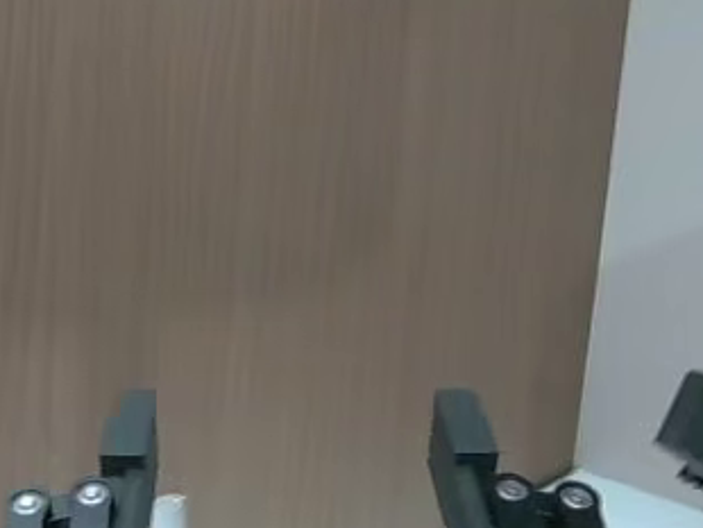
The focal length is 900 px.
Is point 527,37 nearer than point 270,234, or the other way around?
point 270,234

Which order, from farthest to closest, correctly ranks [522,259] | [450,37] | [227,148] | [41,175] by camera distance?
[522,259], [450,37], [227,148], [41,175]

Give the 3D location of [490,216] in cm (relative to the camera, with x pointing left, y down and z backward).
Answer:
(-8.8, -3.1, -58.6)

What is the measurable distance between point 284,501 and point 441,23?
0.897ft

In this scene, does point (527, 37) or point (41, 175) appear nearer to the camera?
point (41, 175)

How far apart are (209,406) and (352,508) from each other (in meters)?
0.15

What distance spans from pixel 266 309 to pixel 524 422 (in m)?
0.33

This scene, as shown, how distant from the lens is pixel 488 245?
1.936 ft

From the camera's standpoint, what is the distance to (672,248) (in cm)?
71.2

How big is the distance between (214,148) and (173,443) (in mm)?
132

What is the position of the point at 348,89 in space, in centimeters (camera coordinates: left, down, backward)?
(0.2, -8.6, -44.3)

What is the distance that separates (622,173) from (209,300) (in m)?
0.44

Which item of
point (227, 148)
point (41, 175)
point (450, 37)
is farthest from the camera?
point (450, 37)

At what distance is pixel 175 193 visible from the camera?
36.6cm

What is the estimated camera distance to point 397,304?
20.33 inches

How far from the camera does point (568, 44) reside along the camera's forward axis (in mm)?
630

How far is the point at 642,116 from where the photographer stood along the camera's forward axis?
0.71 m

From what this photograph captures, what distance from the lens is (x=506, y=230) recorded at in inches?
23.87

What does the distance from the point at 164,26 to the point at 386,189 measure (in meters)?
0.18

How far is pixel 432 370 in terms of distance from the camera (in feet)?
1.84

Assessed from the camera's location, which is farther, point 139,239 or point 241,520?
point 241,520

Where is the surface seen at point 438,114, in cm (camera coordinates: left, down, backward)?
(-4.9, -8.5, -51.6)

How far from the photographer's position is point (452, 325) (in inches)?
22.49
